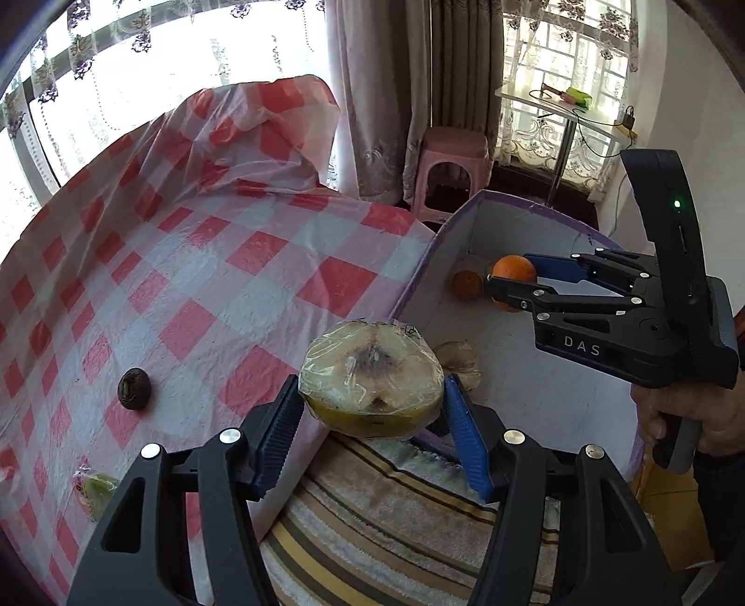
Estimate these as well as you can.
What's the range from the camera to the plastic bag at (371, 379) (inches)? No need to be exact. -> About 4 inches.
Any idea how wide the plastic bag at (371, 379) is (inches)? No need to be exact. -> About 2 inches.
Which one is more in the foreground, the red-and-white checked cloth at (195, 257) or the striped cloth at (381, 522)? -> The striped cloth.
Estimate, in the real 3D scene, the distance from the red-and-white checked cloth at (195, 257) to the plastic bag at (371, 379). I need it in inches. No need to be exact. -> About 12 inches.
